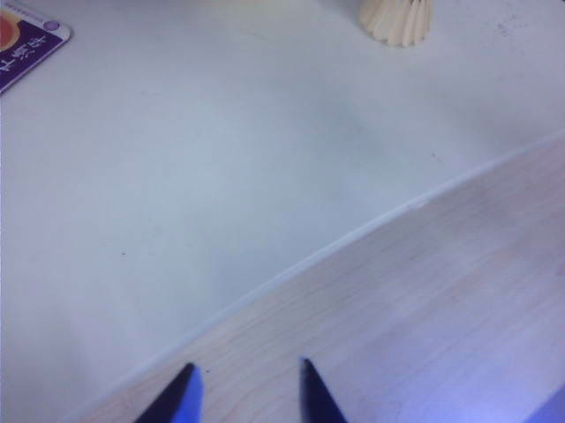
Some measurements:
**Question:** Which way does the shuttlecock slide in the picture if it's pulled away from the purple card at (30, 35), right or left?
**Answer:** right

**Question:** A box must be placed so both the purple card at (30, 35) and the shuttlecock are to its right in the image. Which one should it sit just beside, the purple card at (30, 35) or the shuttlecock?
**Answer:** the purple card

